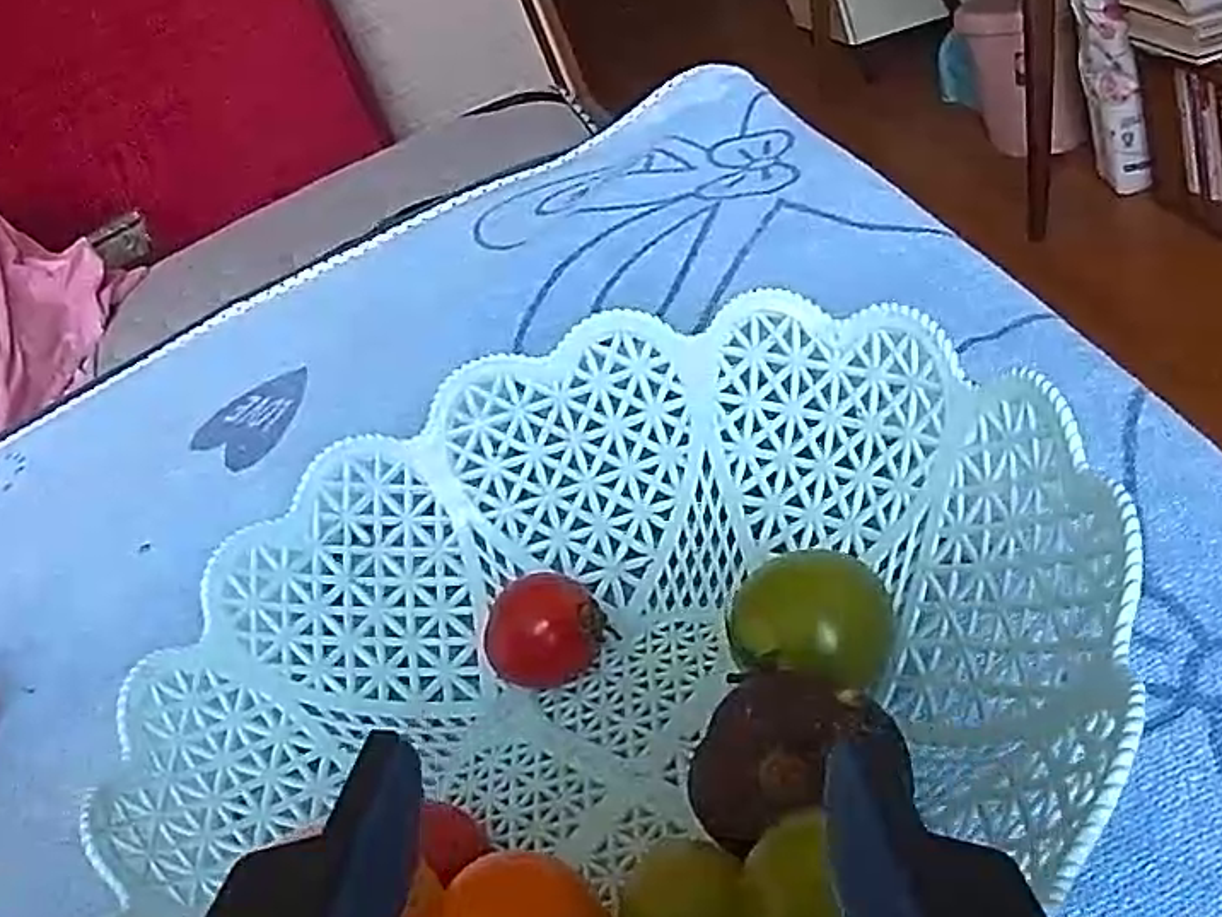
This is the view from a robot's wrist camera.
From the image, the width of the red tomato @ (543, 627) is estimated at 3 centimeters.
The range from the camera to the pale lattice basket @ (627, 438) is 28 centimeters.
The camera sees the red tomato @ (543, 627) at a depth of 25 centimeters.
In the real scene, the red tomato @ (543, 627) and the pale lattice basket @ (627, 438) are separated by 6 centimeters, point to point.
